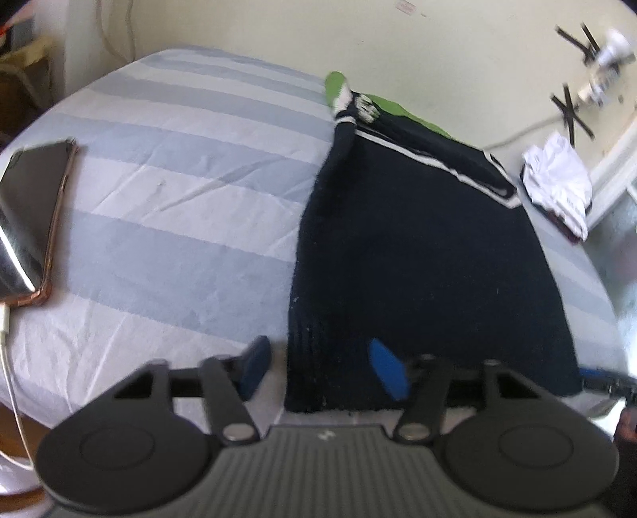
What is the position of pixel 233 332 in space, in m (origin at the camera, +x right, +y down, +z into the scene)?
(-0.052, 0.030, 0.158)

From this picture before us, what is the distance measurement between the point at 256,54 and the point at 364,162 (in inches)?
17.44

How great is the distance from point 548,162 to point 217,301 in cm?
72.4

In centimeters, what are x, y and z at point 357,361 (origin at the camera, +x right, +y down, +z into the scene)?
(1.7, 4.8, 16.7)

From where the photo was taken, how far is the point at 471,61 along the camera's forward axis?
457 mm

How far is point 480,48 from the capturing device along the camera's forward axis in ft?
1.411

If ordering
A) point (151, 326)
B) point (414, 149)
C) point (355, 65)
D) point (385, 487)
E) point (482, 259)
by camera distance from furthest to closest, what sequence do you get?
point (355, 65), point (414, 149), point (482, 259), point (151, 326), point (385, 487)

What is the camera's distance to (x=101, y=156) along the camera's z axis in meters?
0.181

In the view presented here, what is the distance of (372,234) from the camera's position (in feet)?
0.758

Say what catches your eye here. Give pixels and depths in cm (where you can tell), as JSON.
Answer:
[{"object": "striped bedsheet", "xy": [179, 207], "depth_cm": 18.8}, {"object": "dark sweater", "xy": [421, 255], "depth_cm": 23.9}, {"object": "phone", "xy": [28, 222]}]

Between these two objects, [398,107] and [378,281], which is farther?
[398,107]

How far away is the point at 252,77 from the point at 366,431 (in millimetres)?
481

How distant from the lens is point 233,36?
46.1 centimetres

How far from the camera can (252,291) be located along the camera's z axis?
17.7 cm

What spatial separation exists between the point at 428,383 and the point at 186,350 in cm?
12.0

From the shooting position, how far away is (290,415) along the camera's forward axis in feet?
0.468

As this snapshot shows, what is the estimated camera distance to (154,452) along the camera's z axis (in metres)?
0.048

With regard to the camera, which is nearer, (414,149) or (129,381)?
(129,381)
